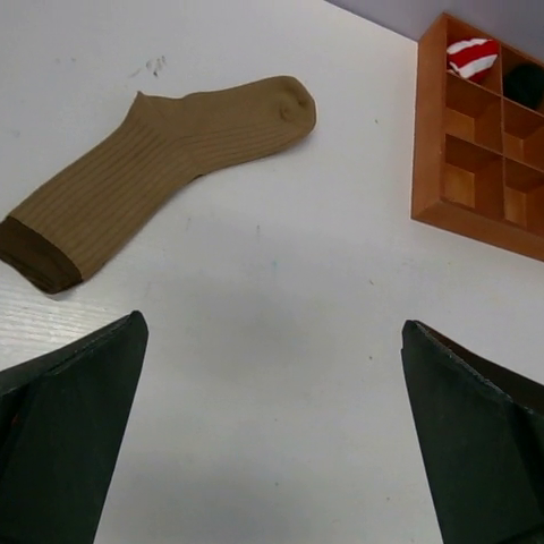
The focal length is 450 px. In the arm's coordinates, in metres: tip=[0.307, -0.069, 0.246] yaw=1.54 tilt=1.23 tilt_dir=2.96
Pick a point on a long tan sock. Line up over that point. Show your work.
Long tan sock: pixel (79, 218)
Where the gripper would land: (171, 381)
Gap right in the image ~ -0.087 m
Gap up in the image ~ 0.121 m
Image right, in the arm's axes = (cos(yaw), sin(yaw)) = (cos(1.54), sin(1.54)) = (0.031, 1.000)
Image up, in the arm's axes = (-sin(yaw), cos(yaw)) = (-1.000, 0.031)
Move = gap right * image right + gap up * image up = -0.087 * (0.031, 1.000) + 0.121 * (-1.000, 0.031) = (-0.124, -0.083) m
Target = tip + move = (0.307, -0.069) + (-0.124, -0.083) = (0.183, -0.152) m
Length of the move = sqrt((-0.124)**2 + (-0.083)**2) = 0.149 m
Lined up already (within 0.02 m)? 0.149 >= 0.02, so no
